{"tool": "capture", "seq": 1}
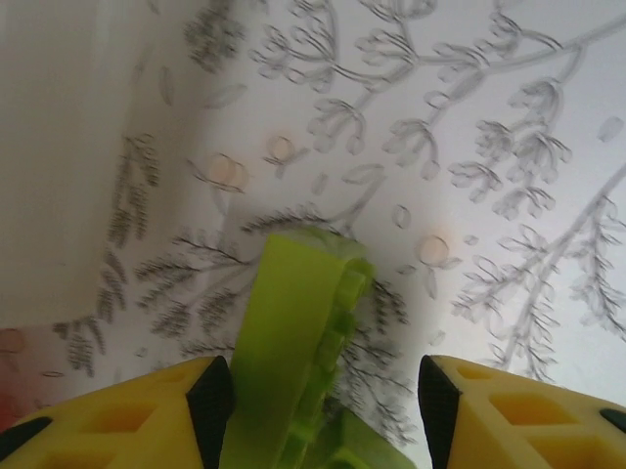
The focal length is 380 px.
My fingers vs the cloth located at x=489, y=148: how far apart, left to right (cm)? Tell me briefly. 4.8 cm right or so.
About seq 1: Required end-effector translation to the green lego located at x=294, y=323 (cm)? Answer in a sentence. It needs 0.7 cm left, 1.4 cm up and 0.2 cm forward.
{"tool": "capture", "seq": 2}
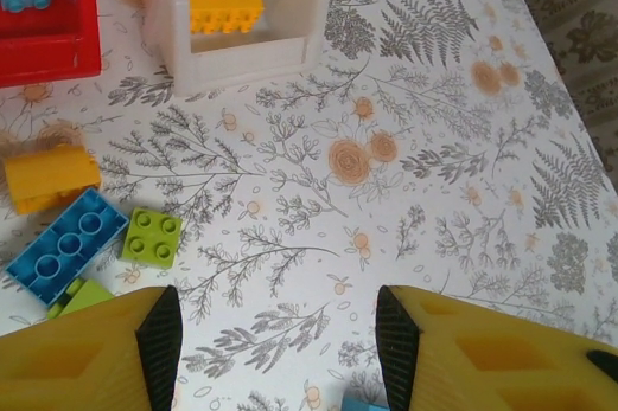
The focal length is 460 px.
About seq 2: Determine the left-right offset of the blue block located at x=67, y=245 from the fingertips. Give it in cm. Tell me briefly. 11.9 cm left, roughly.
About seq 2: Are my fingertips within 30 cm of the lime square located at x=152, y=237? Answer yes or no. Yes
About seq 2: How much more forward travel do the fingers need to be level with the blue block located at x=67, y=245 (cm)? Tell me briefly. 14.1 cm ahead.
